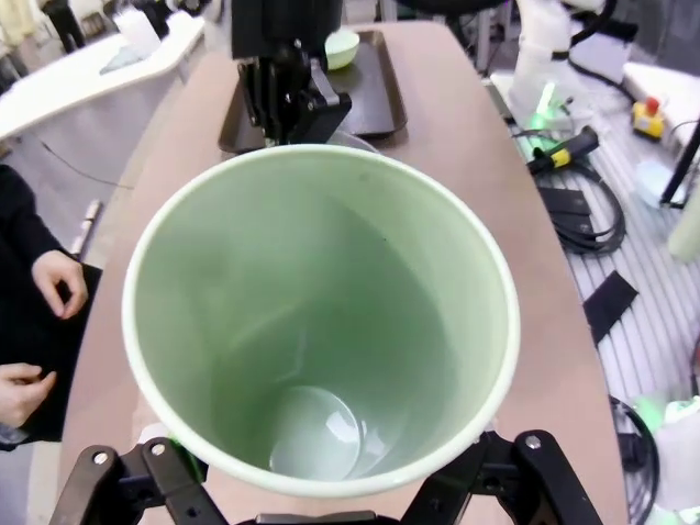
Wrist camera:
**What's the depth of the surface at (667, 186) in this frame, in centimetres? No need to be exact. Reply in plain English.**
From where the picture was taken, the surface at (667, 186) is about 51 centimetres away.

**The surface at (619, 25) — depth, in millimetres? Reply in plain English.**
Seen from the camera, the surface at (619, 25) lies at a depth of 1592 millimetres.

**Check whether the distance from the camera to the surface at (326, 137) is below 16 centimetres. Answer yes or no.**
no

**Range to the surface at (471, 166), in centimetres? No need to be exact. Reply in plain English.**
From the viewpoint of this photo, the surface at (471, 166) is 52 centimetres away.

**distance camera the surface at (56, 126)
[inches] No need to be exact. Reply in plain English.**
The depth of the surface at (56, 126) is 42 inches.

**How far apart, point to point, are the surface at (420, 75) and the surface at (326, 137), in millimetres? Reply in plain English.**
Going straight from the surface at (420, 75) to the surface at (326, 137) covers 515 millimetres.

